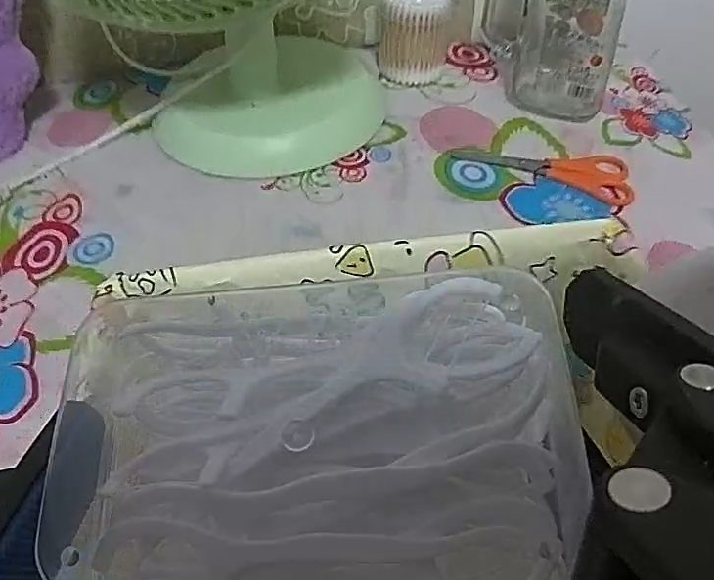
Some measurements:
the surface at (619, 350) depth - 3.7 inches
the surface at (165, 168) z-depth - 15.3 inches
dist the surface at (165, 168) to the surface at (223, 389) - 12.8 inches
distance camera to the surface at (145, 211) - 14.2 inches
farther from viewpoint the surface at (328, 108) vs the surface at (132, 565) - The surface at (328, 108)
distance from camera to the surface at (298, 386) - 3.8 inches
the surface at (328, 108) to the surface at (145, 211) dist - 5.6 inches
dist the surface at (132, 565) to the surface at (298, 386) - 1.6 inches
